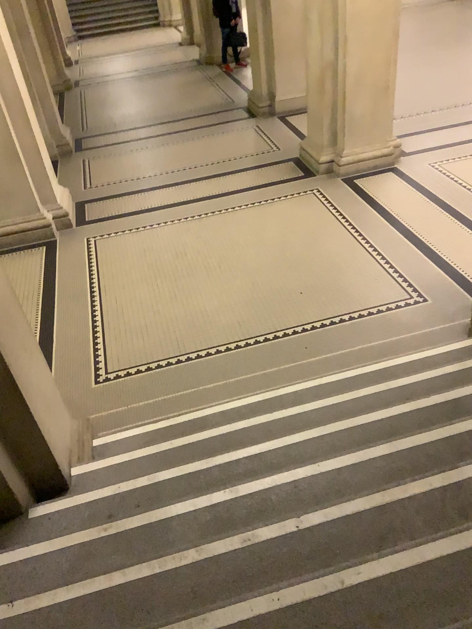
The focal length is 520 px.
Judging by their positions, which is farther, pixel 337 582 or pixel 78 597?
pixel 78 597

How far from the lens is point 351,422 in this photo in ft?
9.20

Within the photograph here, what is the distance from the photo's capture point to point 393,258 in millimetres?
4773

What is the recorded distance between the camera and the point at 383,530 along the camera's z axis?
1.92 meters

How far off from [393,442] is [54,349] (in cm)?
293

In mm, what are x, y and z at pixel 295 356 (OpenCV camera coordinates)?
(456, 368, 3941)

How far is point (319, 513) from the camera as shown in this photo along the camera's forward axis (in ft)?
6.68

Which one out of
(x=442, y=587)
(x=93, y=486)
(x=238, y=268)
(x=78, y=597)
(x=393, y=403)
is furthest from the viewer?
(x=238, y=268)

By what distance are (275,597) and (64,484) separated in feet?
5.00

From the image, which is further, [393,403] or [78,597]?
[393,403]

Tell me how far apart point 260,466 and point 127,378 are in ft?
5.50

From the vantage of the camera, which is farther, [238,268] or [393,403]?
[238,268]

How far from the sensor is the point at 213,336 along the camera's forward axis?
13.8ft

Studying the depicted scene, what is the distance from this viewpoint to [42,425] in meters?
2.52

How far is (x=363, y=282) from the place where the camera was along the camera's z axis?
4.55m

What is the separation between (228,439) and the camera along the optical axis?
2.92 metres

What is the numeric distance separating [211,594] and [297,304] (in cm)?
287

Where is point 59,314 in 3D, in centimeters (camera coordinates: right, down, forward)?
(-158, 6, 466)

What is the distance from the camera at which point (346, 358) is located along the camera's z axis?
3803 millimetres

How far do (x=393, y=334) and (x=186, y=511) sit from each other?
2.33 metres

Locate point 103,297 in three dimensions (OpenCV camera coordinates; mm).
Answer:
(-1217, -97, 4805)

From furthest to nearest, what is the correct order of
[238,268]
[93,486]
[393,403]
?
[238,268]
[393,403]
[93,486]

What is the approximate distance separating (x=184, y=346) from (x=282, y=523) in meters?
2.26
